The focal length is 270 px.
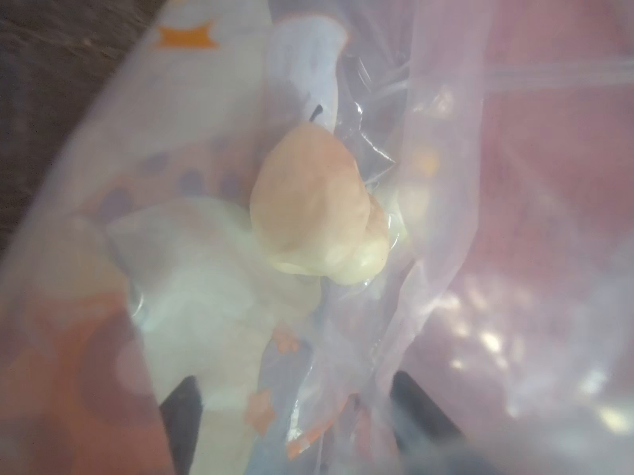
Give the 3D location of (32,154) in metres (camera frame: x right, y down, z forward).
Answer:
(-0.092, -0.025, 0.078)

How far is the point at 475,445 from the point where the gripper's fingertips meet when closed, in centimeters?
60.2

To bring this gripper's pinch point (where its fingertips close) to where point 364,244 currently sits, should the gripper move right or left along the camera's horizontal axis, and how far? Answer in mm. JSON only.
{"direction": "right", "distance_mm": 34}

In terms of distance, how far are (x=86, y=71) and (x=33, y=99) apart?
0.75 inches

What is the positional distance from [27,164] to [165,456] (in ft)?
0.305

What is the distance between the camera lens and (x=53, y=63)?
0.258ft

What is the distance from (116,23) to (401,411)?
161 mm

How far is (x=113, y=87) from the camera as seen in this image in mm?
94

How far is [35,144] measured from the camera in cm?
7.8

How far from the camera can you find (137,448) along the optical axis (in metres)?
0.061

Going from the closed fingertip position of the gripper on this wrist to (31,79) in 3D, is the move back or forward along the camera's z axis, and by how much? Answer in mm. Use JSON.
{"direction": "back", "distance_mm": 20}

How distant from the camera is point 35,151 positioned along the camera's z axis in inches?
3.10

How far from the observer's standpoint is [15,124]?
0.074 m

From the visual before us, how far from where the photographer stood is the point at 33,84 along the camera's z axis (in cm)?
7.5

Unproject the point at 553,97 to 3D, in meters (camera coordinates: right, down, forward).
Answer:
(0.498, -0.279, 0.608)

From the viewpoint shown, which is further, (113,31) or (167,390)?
(167,390)

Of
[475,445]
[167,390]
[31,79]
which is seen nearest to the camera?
[31,79]

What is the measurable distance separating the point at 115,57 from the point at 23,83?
0.030 meters

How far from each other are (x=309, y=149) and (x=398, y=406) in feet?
0.358

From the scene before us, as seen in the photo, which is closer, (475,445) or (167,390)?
(167,390)

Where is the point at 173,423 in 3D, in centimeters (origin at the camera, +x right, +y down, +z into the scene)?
(-4.0, 4.9, 7.2)

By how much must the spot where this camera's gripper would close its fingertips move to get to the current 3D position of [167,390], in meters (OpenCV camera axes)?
(-0.066, 0.021, 0.031)

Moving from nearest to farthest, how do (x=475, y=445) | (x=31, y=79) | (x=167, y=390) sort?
(x=31, y=79) → (x=167, y=390) → (x=475, y=445)

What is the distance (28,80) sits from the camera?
74 millimetres

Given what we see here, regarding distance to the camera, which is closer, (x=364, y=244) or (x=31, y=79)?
(x=31, y=79)

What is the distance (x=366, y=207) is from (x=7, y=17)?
14.7 cm

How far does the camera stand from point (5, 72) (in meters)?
0.070
